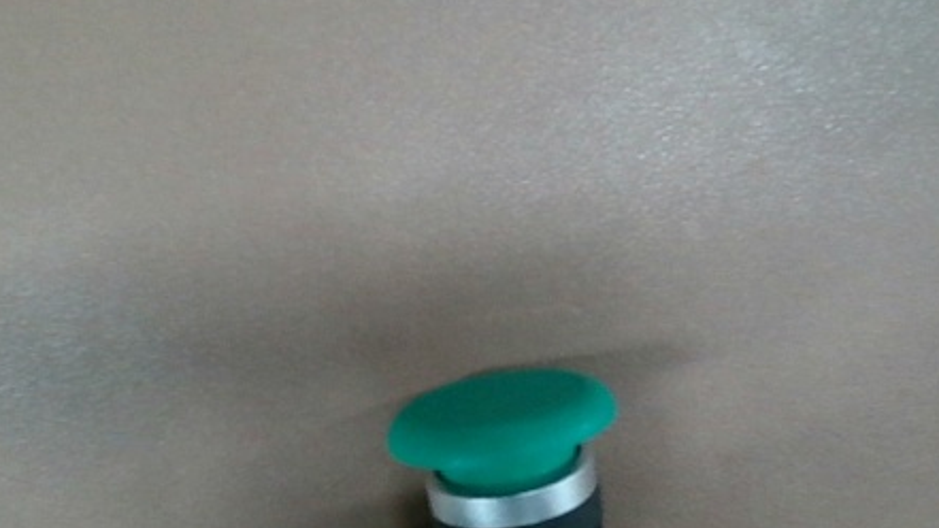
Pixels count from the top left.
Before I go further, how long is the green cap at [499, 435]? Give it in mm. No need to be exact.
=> 37 millimetres
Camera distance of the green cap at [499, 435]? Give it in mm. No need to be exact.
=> 132 millimetres
